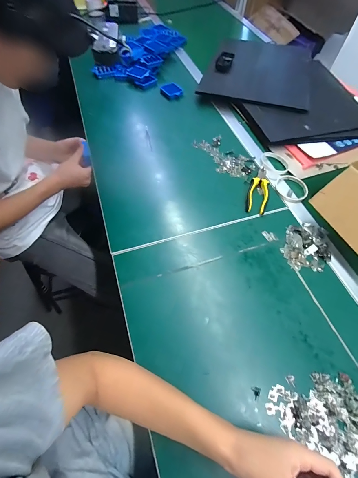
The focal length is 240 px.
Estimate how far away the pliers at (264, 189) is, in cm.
62.5
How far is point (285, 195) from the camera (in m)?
0.62
